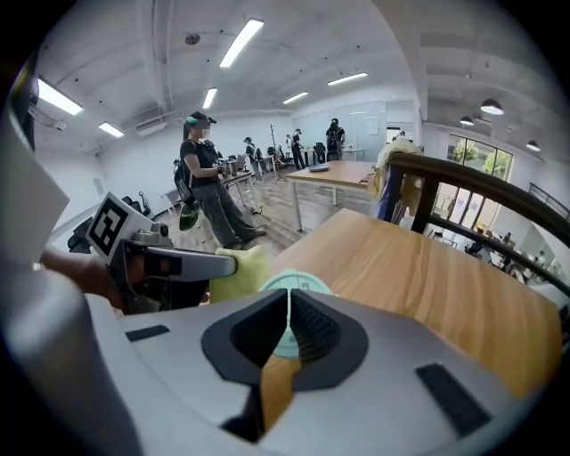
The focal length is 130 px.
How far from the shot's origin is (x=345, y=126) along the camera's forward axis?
3774 mm

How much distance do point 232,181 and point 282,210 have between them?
3.188 feet

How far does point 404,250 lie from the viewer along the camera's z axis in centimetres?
34.7

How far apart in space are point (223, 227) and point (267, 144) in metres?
4.684

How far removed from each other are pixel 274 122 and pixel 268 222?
4827 mm

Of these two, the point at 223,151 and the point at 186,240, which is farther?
the point at 223,151

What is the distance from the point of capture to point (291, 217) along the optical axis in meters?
2.085

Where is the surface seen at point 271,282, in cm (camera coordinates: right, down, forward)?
(-1.9, 6.1, 13.4)

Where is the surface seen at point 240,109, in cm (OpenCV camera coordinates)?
(-177.0, -410.8, 377.2)

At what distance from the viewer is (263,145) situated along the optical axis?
15.668 ft

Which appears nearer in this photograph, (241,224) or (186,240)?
(241,224)

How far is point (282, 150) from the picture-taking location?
16.862 ft

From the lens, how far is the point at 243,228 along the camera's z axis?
65.58 inches

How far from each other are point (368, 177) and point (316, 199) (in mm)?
1621

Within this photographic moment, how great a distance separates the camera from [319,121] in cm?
427.0

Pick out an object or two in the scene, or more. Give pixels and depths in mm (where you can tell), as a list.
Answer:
- cloth (239, 272): 167 mm
- lid (298, 282)

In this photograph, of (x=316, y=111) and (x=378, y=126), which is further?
(x=316, y=111)

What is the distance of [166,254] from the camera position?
0.359 ft
